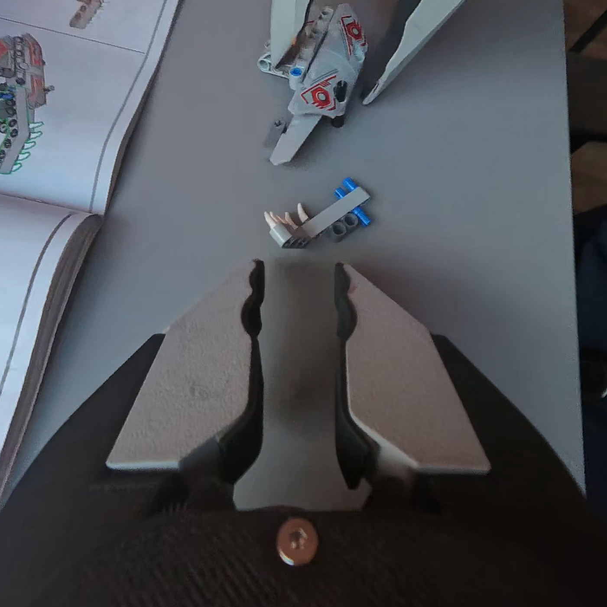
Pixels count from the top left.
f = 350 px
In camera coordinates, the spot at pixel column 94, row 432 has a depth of 6.9 cm.
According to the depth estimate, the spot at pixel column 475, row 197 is 19.7 cm from the camera.
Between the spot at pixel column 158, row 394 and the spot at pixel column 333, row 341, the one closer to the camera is the spot at pixel column 158, row 394.
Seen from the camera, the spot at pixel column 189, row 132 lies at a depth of 17.7 cm.
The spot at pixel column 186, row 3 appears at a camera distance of 19.9 cm.
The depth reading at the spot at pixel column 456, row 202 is 19.4 cm.
